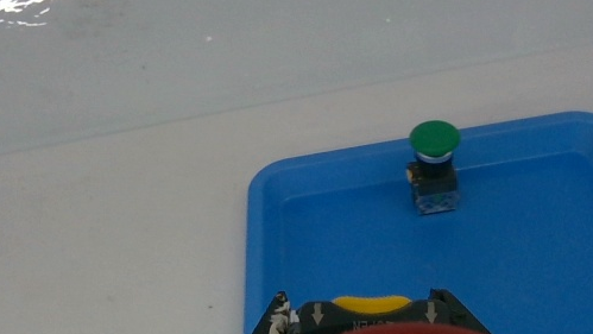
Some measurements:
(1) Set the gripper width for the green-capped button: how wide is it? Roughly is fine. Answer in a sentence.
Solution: My estimate is 4 centimetres.
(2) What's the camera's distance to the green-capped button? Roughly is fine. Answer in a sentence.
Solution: It's about 36 centimetres away.
